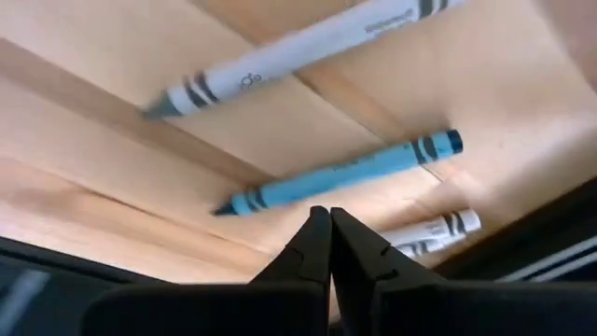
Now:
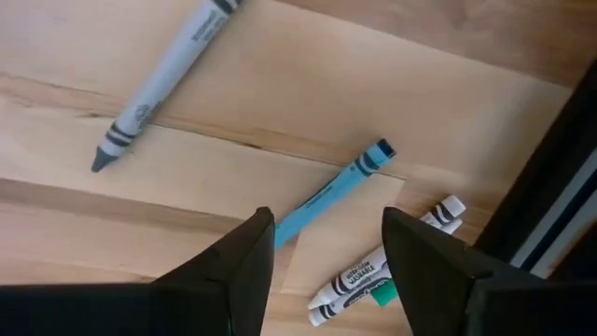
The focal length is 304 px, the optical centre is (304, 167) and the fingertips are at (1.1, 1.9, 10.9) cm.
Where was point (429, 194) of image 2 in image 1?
[450, 201]
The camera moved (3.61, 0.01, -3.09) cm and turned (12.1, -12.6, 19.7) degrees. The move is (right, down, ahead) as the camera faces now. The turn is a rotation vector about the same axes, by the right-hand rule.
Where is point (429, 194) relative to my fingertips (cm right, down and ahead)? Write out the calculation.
In image 1: (450, 201)
Lens distortion: small
Without the rotation = (450, 201) rotated by (-12.1, 12.6, -19.7) degrees = (565, 203)
Disparity in x = 565 - 429 = 136 px
Pixels from centre = 565 - 304 = 261 px
Depth = (focal length × move right - pixels from centre × move ahead) / disparity = (304 × 3.61 - 261 × (-3.09)) / 136 = (1097.44 - (-806.49)) / 136 = 1903.93 / 136 = 14.0 cm
Right of the camera = (x - centre x) × depth / focal length = (429 - 304) × 14.0 / 304 = 5.8 cm
Down from the camera = (y - centre y) × depth / focal length = (194 - 167) × 14.0 / 304 = 1.2 cm
Offset = (right, down, depth) - fingertips = (5.8, 1.2, 14.0) - (1.1, 1.9, 10.9) = (4.7, -0.7, 3.1) cm
Between the fingers? no
